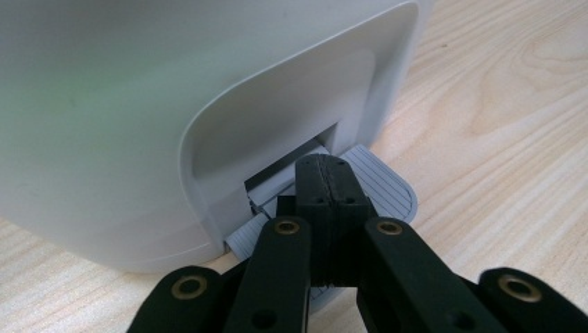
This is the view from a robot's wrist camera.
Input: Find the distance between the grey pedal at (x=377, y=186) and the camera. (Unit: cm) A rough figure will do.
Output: 12 cm
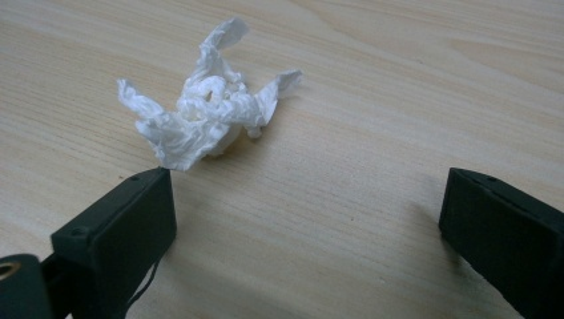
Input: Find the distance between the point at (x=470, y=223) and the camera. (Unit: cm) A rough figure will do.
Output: 7 cm
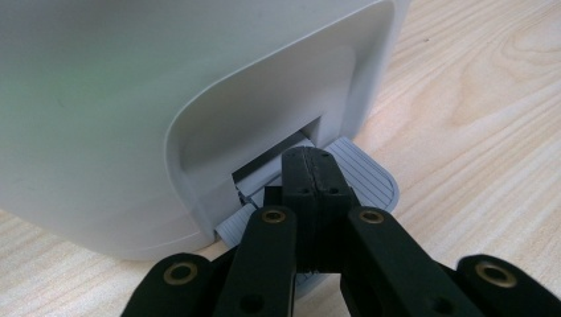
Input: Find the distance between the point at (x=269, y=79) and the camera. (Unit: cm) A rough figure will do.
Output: 7 cm
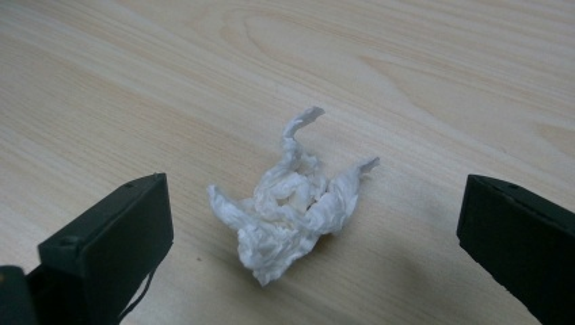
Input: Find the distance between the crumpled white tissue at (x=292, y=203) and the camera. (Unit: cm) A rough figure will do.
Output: 11 cm
